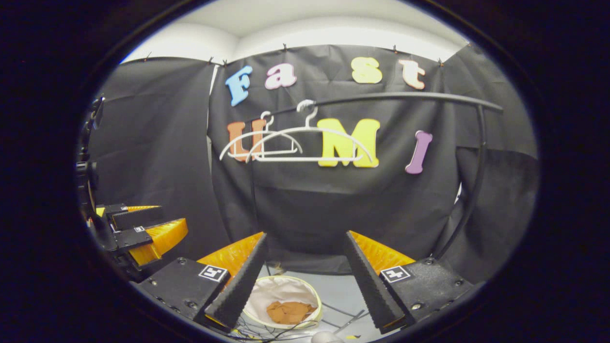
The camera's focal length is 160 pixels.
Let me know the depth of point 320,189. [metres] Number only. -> 0.900
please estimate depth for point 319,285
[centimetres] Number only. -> 91.0
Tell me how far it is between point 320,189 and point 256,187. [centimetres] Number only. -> 42.9
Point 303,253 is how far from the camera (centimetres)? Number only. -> 109.2
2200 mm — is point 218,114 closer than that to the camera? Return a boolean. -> true
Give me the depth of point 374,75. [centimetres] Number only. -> 71.6
